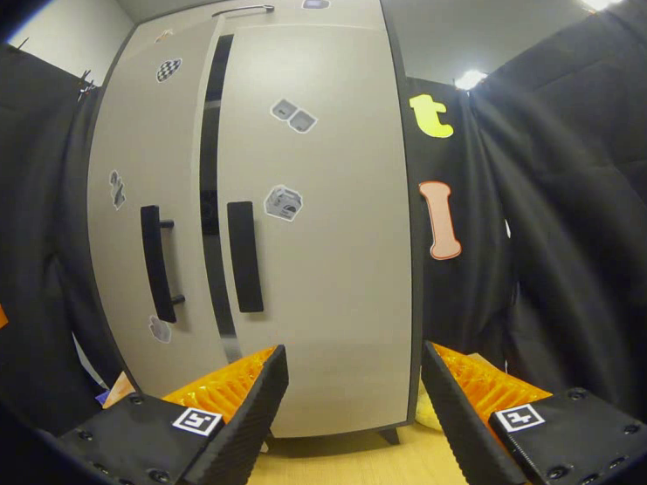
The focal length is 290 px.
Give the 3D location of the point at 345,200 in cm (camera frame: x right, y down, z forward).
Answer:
(2.6, -5.7, 32.7)

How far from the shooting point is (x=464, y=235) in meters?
0.918

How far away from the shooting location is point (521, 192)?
0.815 m

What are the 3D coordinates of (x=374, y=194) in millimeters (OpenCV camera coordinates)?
(61, -66, 330)

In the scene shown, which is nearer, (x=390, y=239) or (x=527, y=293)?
(x=390, y=239)

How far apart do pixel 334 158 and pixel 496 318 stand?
39.85 inches

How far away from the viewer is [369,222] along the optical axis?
0.333 meters

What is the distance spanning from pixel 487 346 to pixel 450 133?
3.311 feet

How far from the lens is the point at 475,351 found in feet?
3.016

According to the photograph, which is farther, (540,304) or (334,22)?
(540,304)

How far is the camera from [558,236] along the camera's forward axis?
672 millimetres

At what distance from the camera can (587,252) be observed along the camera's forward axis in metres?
0.555

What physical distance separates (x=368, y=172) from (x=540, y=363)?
104.0 cm

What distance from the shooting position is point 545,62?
1.684 ft

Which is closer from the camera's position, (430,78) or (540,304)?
(540,304)

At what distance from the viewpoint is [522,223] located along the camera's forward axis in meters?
0.827

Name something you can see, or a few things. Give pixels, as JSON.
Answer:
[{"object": "pale cabinet", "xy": [317, 261]}, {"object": "dark handle", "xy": [244, 256]}]

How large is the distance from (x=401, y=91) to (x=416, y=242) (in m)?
0.239
